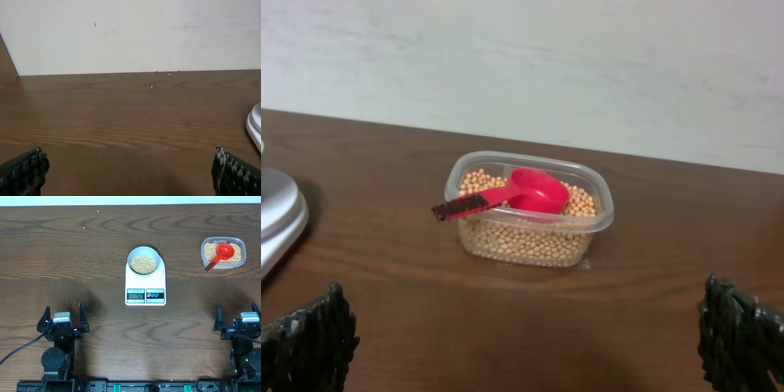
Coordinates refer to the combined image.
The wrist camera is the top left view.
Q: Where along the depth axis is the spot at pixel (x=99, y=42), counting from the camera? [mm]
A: around 574 mm
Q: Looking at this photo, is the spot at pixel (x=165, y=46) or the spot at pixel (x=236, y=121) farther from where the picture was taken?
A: the spot at pixel (x=165, y=46)
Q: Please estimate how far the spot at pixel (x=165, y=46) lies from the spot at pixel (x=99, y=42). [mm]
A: around 210 mm
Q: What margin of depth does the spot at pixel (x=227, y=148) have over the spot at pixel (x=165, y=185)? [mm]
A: around 47 mm
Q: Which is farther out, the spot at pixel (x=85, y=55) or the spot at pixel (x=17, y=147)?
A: the spot at pixel (x=85, y=55)
